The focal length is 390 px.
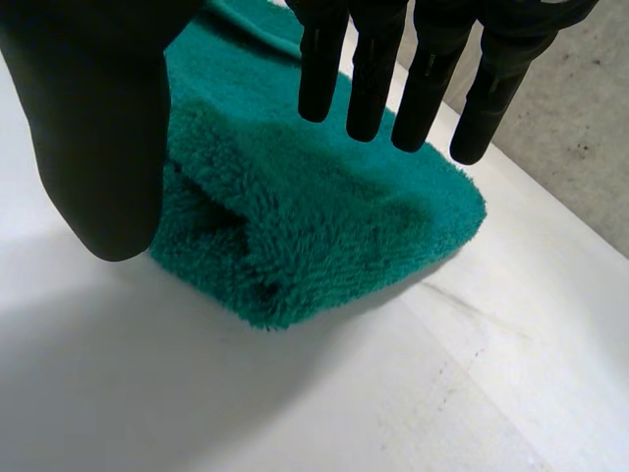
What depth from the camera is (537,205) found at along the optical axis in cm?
47.6

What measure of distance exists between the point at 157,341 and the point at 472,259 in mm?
205

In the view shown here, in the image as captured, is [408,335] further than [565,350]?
No

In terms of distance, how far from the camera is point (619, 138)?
539mm

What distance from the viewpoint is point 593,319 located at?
29.1 centimetres

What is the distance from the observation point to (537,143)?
23.71 inches

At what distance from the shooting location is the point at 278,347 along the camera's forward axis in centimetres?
12.6

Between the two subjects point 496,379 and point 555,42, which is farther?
point 555,42

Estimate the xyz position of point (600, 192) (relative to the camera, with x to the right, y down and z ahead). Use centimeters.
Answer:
(42.6, -6.0, 56.5)

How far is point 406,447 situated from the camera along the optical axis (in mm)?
124

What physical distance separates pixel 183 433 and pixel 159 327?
30 millimetres

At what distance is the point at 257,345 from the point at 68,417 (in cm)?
5.3

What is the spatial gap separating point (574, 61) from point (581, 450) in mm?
577

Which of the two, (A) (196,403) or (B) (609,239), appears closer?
(A) (196,403)

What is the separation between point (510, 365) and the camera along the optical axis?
18.9 centimetres

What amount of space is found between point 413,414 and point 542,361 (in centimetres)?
11.5

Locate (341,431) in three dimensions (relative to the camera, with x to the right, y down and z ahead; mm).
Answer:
(9, 60, 116)

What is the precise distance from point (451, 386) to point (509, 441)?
30mm

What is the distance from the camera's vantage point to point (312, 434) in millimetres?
111

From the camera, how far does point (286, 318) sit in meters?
0.131

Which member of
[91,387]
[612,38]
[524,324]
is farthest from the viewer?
[612,38]

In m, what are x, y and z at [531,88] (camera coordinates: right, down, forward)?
(0.340, -0.222, 0.593)

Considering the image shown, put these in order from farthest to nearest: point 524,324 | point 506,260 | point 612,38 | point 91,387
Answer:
1. point 612,38
2. point 506,260
3. point 524,324
4. point 91,387
